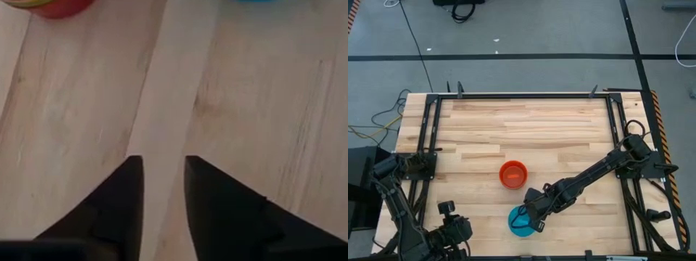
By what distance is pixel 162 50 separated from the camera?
305mm

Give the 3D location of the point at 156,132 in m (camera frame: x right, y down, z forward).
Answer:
(-0.015, 0.002, 0.298)

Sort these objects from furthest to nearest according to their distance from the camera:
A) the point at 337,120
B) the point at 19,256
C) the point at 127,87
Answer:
the point at 127,87 → the point at 337,120 → the point at 19,256

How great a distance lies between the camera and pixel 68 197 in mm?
308

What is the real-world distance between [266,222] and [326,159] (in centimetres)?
22.4

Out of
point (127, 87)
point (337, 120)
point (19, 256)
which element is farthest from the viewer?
point (127, 87)

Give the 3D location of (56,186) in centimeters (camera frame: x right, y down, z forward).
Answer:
(-10.7, 5.1, 31.1)

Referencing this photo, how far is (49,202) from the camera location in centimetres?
31.1

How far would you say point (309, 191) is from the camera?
10.68 inches

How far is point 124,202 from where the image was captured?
0.07m

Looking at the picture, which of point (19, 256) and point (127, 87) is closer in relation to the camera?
point (19, 256)

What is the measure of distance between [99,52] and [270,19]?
0.15 meters

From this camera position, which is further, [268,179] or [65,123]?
[65,123]

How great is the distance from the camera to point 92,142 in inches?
12.17

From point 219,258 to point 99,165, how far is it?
0.24 metres

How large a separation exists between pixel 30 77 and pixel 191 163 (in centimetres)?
27.4

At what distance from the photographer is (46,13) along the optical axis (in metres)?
0.29

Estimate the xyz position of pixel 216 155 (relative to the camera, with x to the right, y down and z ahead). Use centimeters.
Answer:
(3.3, 2.0, 28.6)

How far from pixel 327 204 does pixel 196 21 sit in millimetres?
176

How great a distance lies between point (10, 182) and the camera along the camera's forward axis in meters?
0.32

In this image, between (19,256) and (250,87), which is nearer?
(19,256)

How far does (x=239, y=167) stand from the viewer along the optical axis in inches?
11.10
